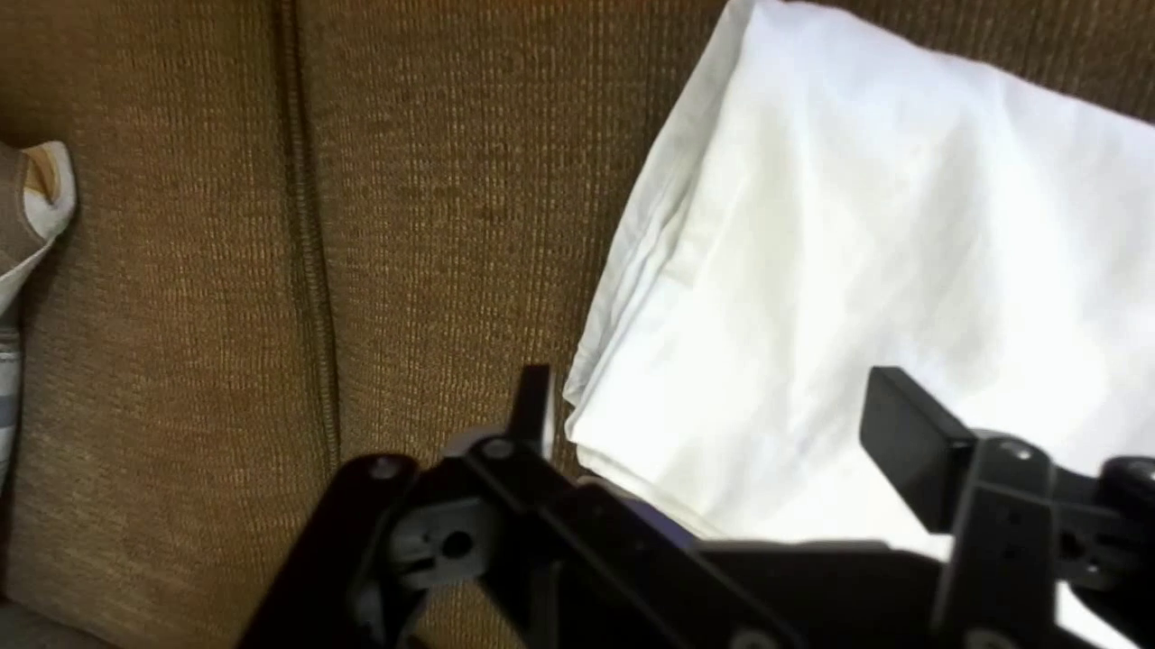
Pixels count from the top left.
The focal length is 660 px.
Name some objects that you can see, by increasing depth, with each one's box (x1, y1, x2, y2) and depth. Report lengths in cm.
1. white folded cloth: [564, 0, 1155, 557], 20.9 cm
2. patterned fabric: [0, 142, 76, 486], 37.1 cm

